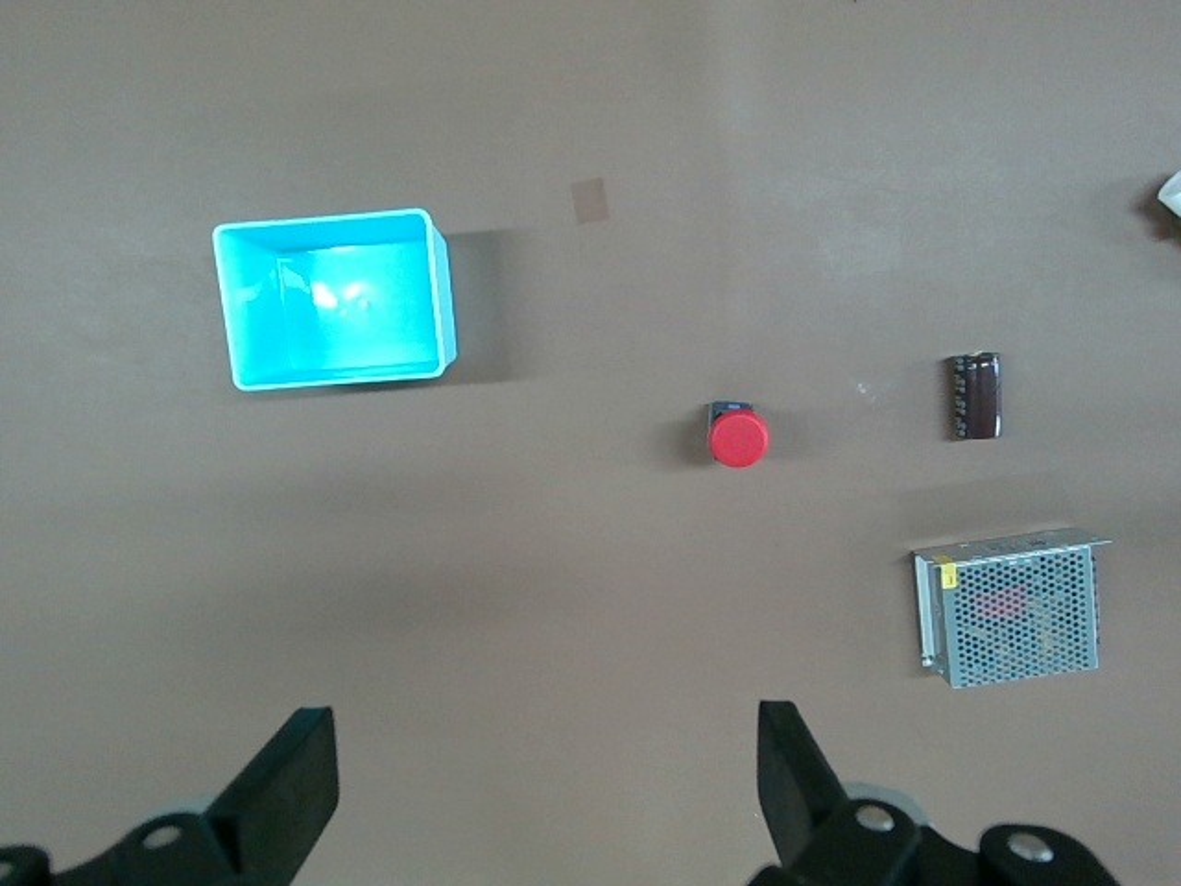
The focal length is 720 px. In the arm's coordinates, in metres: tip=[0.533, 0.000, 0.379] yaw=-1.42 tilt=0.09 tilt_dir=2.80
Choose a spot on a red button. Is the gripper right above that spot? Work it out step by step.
Red button: at (740, 434)
Spot straight below the gripper: (603, 449)
Error right in the image ≈ 0.092 m
Error up in the image ≈ 0.020 m
Image right, in the arm's axes = (cos(yaw), sin(yaw)) = (cos(-1.42), sin(-1.42)) = (0.150, -0.989)
Image up, in the arm's axes = (-sin(yaw), cos(yaw)) = (0.989, 0.150)
Move = error right × image right + error up × image up = 0.092 × (0.150, -0.989) + 0.020 × (0.989, 0.150) = (0.034, -0.088) m
Target = tip + move = (0.533, 0.000) + (0.034, -0.088) = (0.567, -0.088) m
Length of the move = √(0.034² + (-0.088)²) = 0.094 m
Lined up (within 0.02 m)? 0.094 ≥ 0.02, so no
